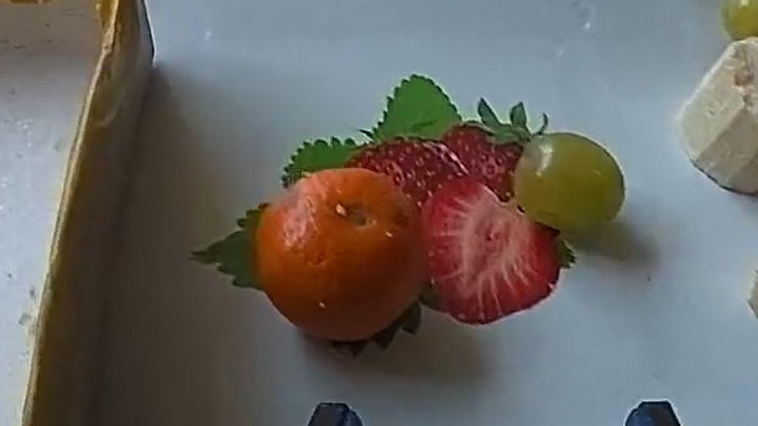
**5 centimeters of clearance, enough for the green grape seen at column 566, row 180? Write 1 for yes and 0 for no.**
1

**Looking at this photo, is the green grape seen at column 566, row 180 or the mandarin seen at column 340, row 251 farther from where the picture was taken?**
The green grape

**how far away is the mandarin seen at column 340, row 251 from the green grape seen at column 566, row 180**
Around 5.9 centimeters

